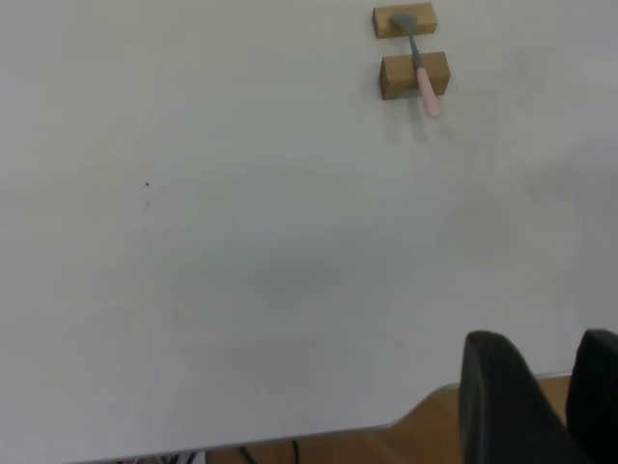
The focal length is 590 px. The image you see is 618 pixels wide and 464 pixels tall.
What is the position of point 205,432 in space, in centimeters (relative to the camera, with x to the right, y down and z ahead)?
(-8.2, 14.4, 44.4)

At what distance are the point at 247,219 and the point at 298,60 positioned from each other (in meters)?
0.191

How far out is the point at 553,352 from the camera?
47.2cm

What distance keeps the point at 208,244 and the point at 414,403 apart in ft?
0.711

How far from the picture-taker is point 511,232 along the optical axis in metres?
0.519

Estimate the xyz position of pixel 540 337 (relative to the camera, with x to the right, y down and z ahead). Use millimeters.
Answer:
(180, 79, 477)

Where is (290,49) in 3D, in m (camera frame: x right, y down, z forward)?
(-0.026, -0.196, 0.614)

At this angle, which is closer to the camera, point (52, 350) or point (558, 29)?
point (52, 350)

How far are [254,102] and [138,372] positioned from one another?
278 mm

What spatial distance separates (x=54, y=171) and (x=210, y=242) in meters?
0.164

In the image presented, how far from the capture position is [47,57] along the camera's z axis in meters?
0.608

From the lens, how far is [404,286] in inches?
19.53

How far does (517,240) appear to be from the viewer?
0.516m

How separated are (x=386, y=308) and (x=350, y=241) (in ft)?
0.225

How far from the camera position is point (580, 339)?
0.476 metres

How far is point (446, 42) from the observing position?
0.618 meters

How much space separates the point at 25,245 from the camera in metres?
0.513

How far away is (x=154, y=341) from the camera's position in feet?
1.558

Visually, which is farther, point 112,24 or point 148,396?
point 112,24

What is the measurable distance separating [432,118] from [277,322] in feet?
0.753

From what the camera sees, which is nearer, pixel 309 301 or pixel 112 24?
pixel 309 301
